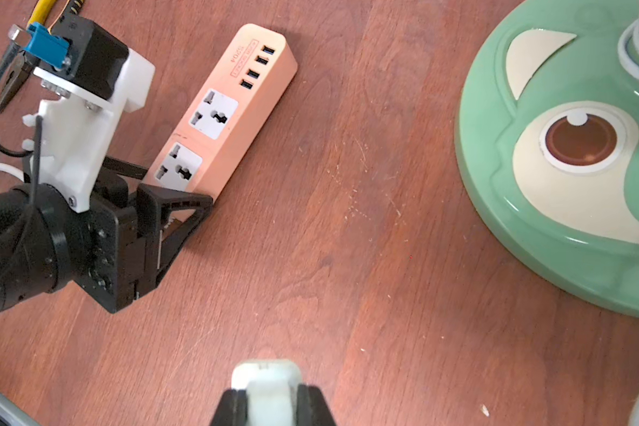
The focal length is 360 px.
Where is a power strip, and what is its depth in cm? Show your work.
Pixel: (246, 84)
Edges: (195, 97), (255, 136)
Size in the image = sqrt((255 - 195)^2 + (136 - 97)^2) = 72 px
Actual size ≈ 5.8 cm
Distance from the camera = focal length * actual size / size in the image = 360 * 5.8 / 72 = 29.0 cm
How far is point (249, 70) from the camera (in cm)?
29.3
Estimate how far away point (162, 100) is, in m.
0.362
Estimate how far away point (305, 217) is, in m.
0.287
